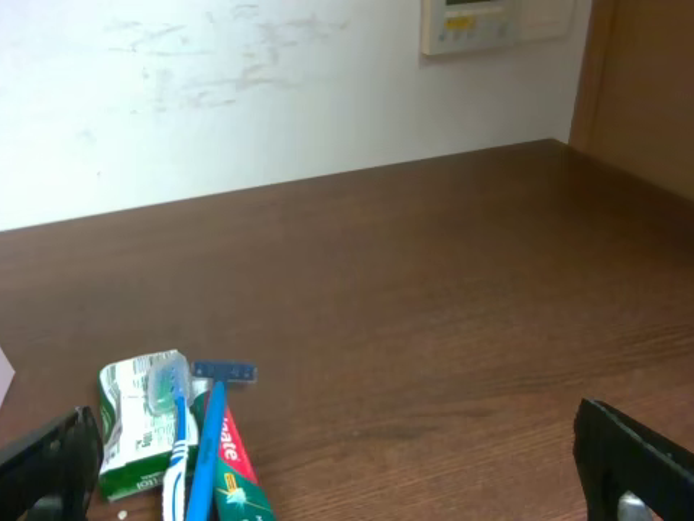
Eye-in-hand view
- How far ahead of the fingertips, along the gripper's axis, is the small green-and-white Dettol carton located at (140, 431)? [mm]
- 129 millimeters
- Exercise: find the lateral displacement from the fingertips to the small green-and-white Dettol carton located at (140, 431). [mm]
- 105 millimeters left
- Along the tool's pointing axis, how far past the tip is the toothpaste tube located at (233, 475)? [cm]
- 10.9 centimeters
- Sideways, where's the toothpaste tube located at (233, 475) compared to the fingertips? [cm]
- 5.0 centimeters left
